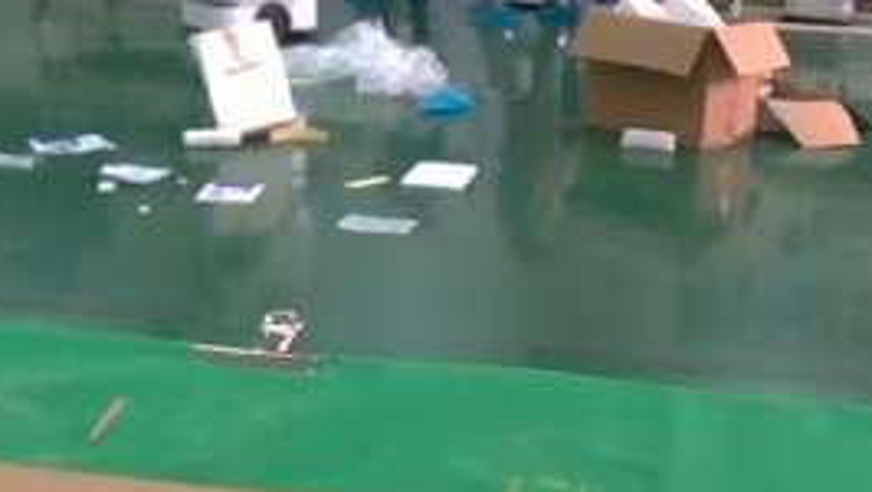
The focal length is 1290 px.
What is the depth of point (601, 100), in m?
4.18
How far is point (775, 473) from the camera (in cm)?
66.5
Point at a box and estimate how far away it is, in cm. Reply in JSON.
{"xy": [660, 73], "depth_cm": 406.0}
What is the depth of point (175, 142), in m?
3.78
